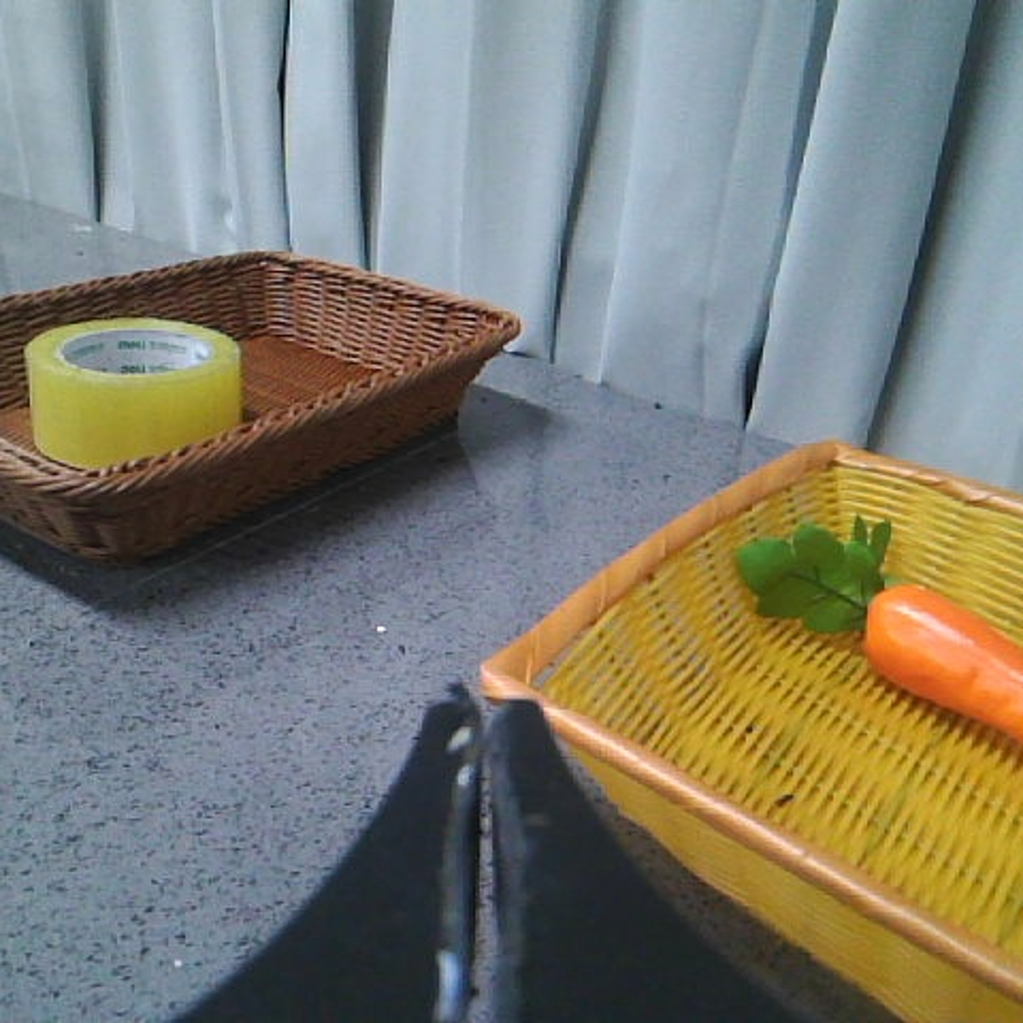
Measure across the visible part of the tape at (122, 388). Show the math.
Actual size: about 10.5 cm
Edge pixels: (31, 400), (239, 381)
Apparent size = sqrt((239 - 31)^2 + (400 - 381)^2) = 209 px
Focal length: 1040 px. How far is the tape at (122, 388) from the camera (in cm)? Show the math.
Depth = focal length * actual size / apparent size = 1040 * 10.5 / 209 = 52.2 cm
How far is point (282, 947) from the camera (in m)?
0.070
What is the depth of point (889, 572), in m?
0.496
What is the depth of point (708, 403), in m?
0.719
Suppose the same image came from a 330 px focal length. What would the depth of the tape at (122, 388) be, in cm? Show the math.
Depth = focal length * actual size / apparent size = 330 * 10.5 / 209 = 16.6 cm
